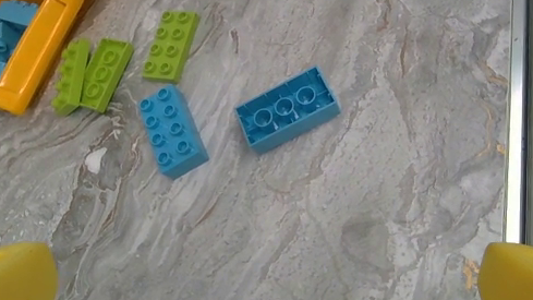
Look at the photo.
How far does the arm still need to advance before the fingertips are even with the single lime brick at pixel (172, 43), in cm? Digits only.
26.8
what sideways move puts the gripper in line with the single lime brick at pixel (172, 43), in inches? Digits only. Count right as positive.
-3.0
